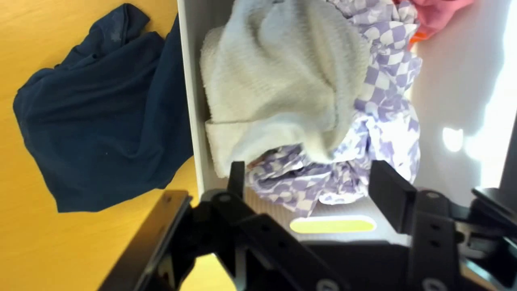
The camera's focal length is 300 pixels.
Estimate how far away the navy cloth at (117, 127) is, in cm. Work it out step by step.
Real size ≈ 21.2 cm
Opposite edges: (86, 37), (140, 194)
Size in pixels = √((140 − 86)² + (194 − 37)²) = 166 px
Depth = focal length × real size ÷ size in pixels = 300 × 21.2 ÷ 166 = 38.3 cm
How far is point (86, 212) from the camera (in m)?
0.456
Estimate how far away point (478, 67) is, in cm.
31.7
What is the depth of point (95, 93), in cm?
38.1
